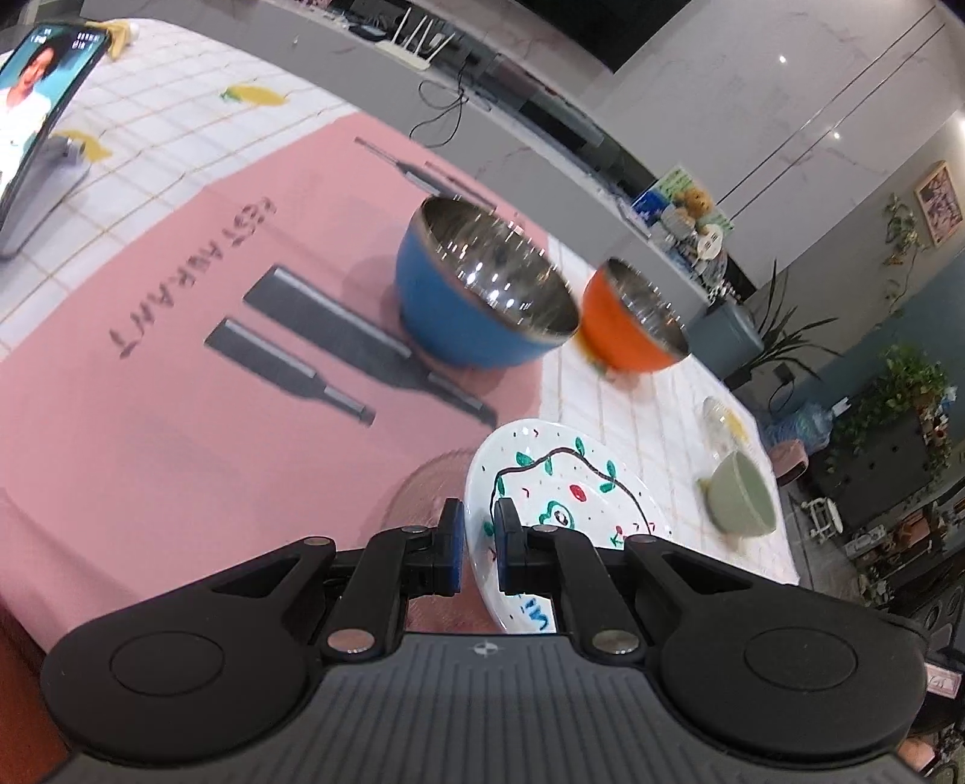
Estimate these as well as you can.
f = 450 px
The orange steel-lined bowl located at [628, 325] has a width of 0.11 meters.
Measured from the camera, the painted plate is 0.20 meters away.
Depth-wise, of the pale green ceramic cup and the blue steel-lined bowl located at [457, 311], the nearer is the blue steel-lined bowl.
